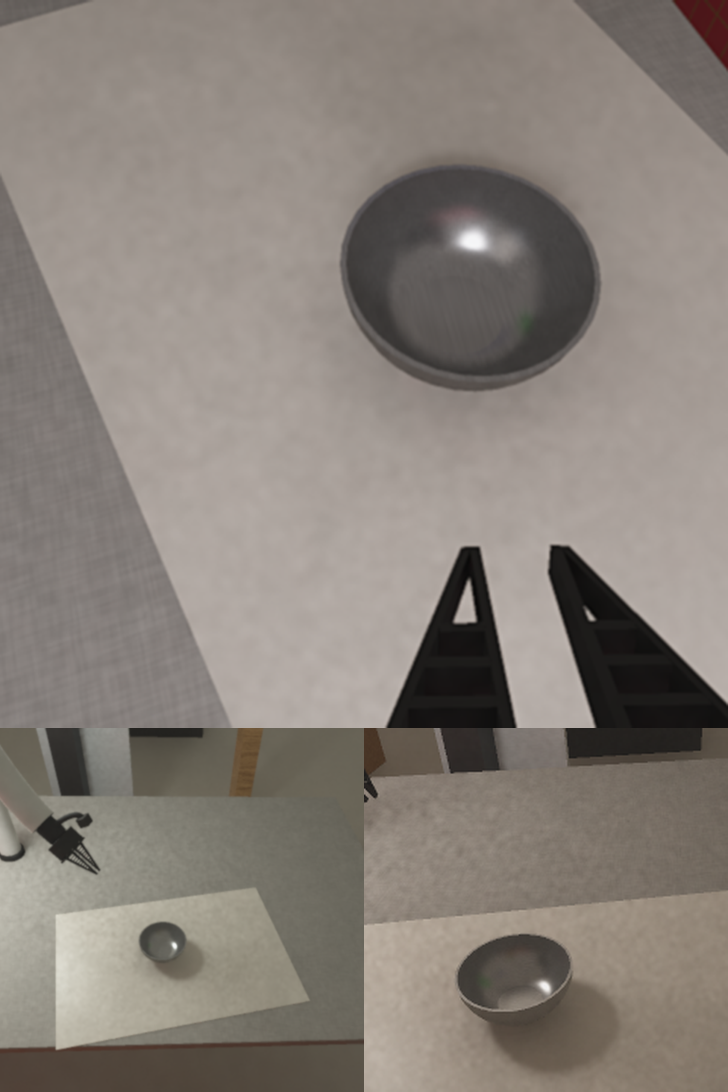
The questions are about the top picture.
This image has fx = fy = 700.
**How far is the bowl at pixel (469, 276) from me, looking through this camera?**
40.9 cm or so.

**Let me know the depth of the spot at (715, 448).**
About 36.7 cm.

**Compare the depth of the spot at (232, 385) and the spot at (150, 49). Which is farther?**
The spot at (150, 49) is the more distant one.

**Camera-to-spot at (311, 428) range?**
The camera is 36.7 cm from the spot at (311, 428).

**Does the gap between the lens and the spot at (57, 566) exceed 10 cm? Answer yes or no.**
Yes.

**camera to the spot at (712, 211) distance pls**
About 44.1 cm from the camera.

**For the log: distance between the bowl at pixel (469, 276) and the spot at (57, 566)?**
Roughly 26.3 cm.

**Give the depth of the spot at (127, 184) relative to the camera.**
That's 43.9 cm.

